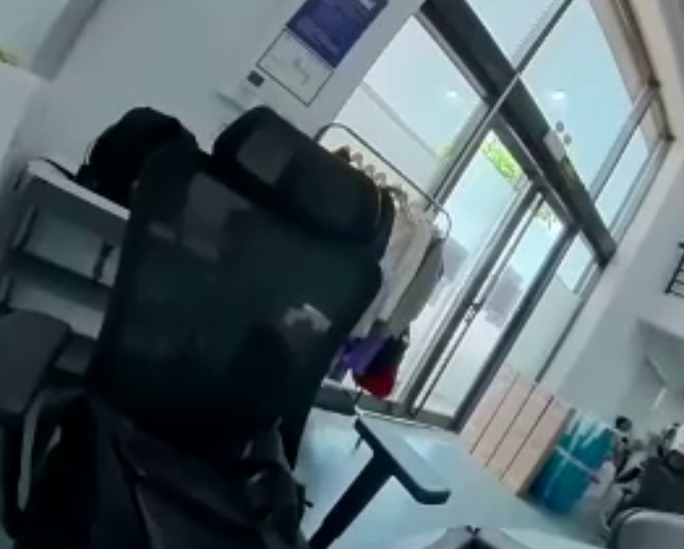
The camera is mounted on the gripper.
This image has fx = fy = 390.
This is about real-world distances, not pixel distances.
[request] What's the straight distance from the spot at (298, 333) over to the spot at (523, 382)?
[reply] 9.0 ft
[request] What's the straight distance from the spot at (620, 349) over to the spot at (648, 1)?
[reply] 13.3 ft
[request] What's the straight distance from the spot at (455, 207) over to the spot at (507, 487)?
[reply] 7.4 ft
